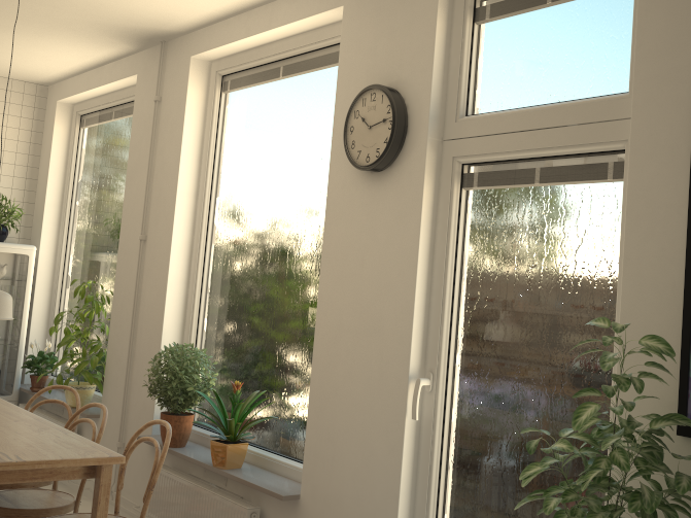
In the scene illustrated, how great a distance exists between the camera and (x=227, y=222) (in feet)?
17.2

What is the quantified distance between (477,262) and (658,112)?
100 cm

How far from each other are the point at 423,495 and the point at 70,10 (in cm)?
343

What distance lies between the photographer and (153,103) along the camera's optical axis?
228 inches

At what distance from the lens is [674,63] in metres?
2.70

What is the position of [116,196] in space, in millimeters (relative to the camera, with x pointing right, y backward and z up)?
(-1624, -6597, 451)

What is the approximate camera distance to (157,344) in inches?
214

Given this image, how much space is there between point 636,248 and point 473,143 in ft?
3.11

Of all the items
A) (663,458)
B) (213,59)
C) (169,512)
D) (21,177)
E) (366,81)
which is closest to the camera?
(663,458)

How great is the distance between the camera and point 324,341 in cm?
406

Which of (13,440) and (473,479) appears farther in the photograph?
(13,440)

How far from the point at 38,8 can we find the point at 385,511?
349 cm

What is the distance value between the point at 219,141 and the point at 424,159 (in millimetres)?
2109

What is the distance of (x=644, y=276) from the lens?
274cm

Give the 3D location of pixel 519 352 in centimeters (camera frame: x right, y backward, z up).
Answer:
(63, -328, -34)

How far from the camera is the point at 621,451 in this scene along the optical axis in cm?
233

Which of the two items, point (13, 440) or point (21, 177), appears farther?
point (21, 177)

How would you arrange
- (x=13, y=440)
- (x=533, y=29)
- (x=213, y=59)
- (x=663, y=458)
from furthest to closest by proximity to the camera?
(x=213, y=59) > (x=13, y=440) > (x=533, y=29) > (x=663, y=458)

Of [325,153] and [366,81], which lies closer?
[366,81]

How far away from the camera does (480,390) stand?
3424mm

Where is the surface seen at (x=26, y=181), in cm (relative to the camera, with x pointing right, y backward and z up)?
(-255, -745, 62)

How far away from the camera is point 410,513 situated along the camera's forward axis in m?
3.60

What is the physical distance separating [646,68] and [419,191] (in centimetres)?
111
